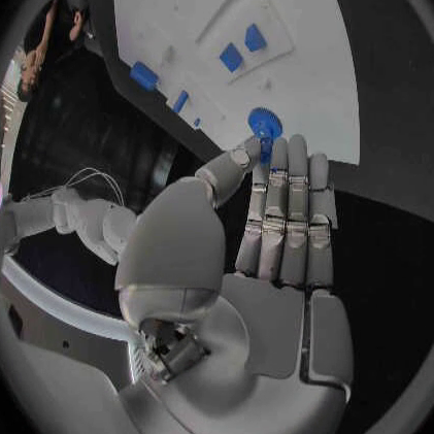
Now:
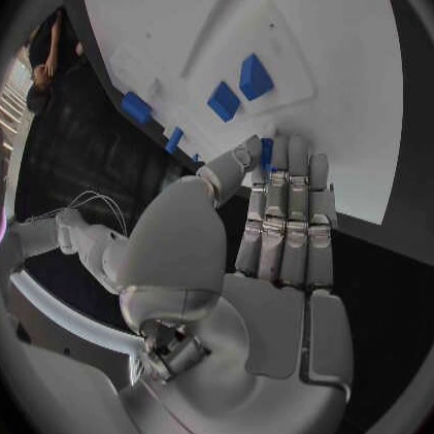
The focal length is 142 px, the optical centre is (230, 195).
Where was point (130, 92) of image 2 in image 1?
[139, 62]
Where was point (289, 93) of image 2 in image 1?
[276, 49]
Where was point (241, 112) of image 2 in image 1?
[243, 68]
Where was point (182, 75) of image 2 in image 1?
[197, 41]
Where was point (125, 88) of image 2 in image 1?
[133, 59]
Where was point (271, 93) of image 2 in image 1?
[265, 48]
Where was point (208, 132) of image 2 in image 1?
[212, 92]
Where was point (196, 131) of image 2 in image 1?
[200, 93]
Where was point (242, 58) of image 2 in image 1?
[246, 26]
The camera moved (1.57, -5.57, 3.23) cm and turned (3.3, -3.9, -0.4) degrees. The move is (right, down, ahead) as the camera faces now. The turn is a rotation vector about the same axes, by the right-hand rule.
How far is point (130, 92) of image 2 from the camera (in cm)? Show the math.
Same point in image 1: (139, 62)
Lens distortion: too large to triangulate
Depth by eye ≈ 20.7 cm
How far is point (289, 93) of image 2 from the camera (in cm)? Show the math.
Same point in image 1: (276, 49)
Lens distortion: too large to triangulate
Depth by eye ≈ 7.5 cm
